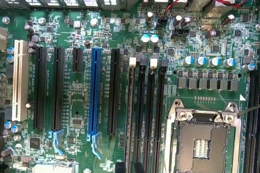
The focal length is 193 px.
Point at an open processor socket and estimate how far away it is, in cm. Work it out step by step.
Location: (200, 147)
Edge pixels: (165, 148), (239, 152)
Apparent span = sqrt((239 - 165)^2 + (152 - 148)^2) = 74 px
Physical span: about 7.7 cm
Depth = focal length * physical span / apparent span = 193 * 7.7 / 74 = 20.1 cm
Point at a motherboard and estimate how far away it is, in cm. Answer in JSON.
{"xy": [75, 98], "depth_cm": 21.3}
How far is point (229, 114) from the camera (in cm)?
19.7
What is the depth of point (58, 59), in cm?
20.5
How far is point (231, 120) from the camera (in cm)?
19.5
